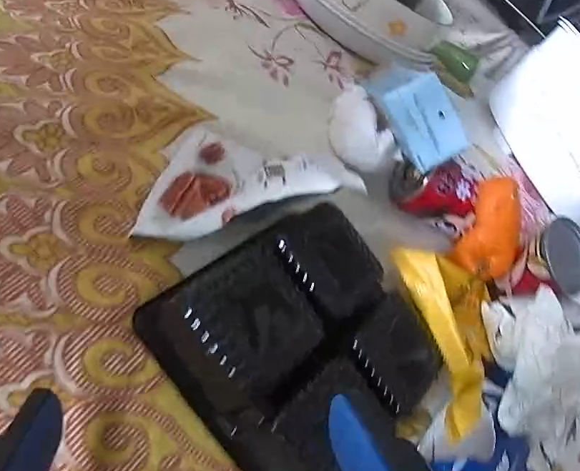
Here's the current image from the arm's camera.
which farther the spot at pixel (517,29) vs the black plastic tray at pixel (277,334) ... spot at pixel (517,29)
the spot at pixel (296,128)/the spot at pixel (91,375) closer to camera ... spot at pixel (91,375)
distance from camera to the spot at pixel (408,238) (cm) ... 28.5
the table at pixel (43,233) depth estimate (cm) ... 15.5
